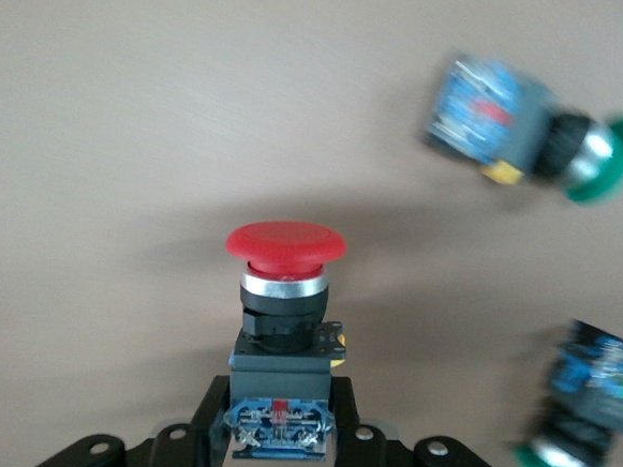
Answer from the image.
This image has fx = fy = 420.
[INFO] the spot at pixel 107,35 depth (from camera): 17.7 cm.
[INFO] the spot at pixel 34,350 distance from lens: 19.7 cm.
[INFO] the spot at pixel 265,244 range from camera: 13.1 cm.
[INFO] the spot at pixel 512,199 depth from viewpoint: 19.6 cm.
